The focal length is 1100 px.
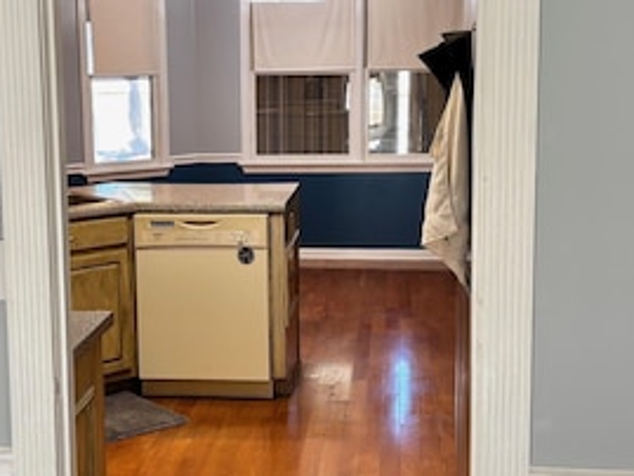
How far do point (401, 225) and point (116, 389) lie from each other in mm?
3711

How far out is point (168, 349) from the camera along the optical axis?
4.90 meters

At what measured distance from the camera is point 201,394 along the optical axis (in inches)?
195

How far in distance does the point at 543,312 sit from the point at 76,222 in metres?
3.05

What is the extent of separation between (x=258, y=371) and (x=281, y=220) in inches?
27.1

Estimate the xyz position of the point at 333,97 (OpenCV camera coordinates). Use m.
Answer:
(0.12, -1.05, 8.23)

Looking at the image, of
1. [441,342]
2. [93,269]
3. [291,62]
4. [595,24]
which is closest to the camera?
[595,24]

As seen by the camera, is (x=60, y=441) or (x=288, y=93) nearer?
(x=60, y=441)

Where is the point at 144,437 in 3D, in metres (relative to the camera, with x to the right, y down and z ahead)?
(-0.70, 0.81, 4.46)

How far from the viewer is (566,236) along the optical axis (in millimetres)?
1953

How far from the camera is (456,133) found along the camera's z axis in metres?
3.08

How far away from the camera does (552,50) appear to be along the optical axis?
1896 millimetres

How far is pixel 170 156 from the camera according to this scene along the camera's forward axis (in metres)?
8.15

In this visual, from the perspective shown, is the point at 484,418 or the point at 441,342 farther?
the point at 441,342

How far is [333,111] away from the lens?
8248 millimetres

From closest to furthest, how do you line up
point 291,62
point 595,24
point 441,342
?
point 595,24 < point 441,342 < point 291,62

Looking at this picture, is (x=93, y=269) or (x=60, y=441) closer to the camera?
(x=60, y=441)

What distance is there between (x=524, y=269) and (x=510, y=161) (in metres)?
0.19

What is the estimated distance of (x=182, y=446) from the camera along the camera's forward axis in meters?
4.37

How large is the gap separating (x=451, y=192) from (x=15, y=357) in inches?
54.5

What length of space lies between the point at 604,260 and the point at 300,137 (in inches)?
253

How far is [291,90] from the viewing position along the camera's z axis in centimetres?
826

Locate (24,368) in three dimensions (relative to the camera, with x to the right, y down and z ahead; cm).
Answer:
(-55, 25, 205)
